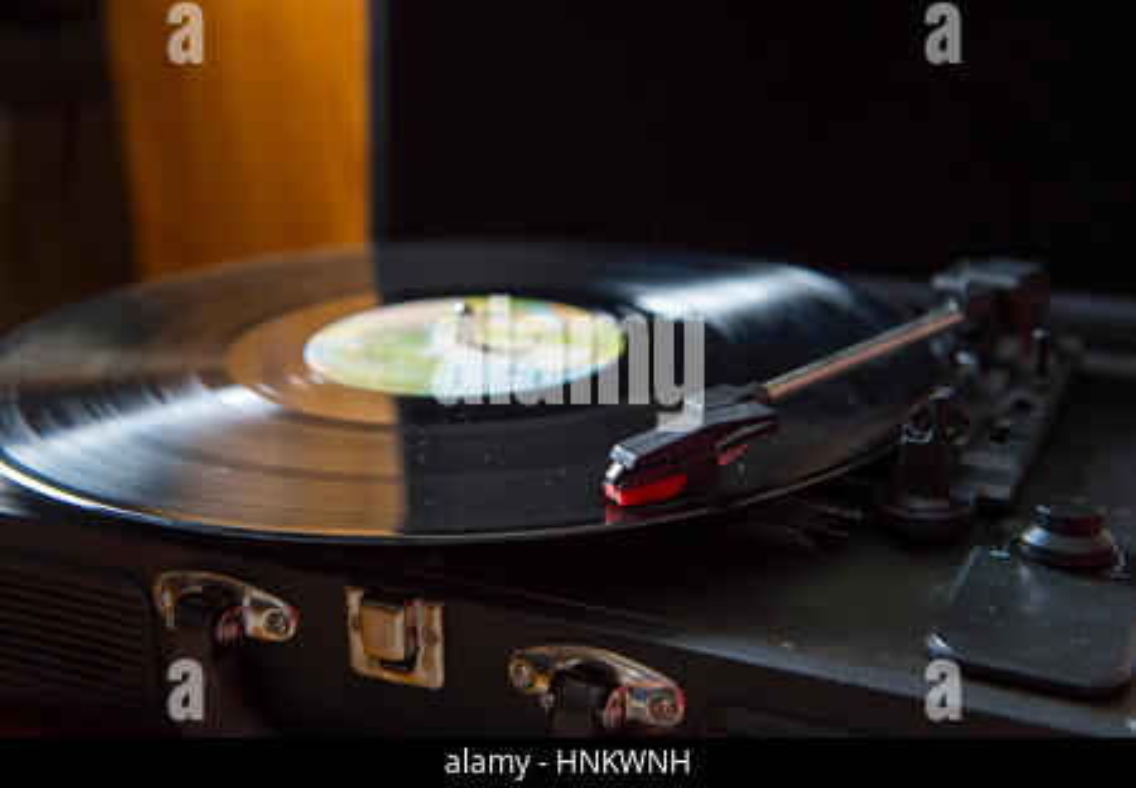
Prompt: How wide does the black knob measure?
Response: 23 millimetres.

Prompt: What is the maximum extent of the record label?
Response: 106 millimetres.

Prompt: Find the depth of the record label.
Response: 635 millimetres.

